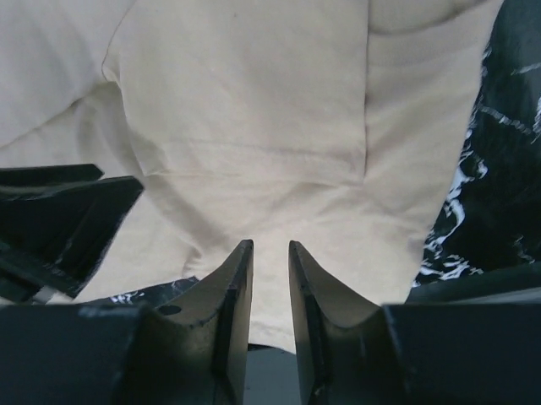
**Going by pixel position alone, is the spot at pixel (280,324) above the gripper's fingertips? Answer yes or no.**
no

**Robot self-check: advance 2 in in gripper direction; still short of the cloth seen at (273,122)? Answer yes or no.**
yes

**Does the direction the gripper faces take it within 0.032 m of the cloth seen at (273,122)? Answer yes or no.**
yes

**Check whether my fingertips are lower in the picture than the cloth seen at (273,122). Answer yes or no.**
yes

